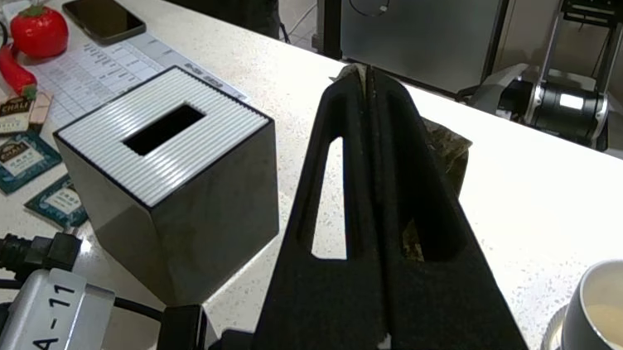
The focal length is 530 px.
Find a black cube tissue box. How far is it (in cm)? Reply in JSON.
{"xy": [170, 180], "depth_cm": 40.8}
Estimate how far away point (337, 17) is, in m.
1.706
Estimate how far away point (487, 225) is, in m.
0.556
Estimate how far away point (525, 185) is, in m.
0.598
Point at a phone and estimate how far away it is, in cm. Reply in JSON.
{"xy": [103, 17], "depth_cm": 91.2}
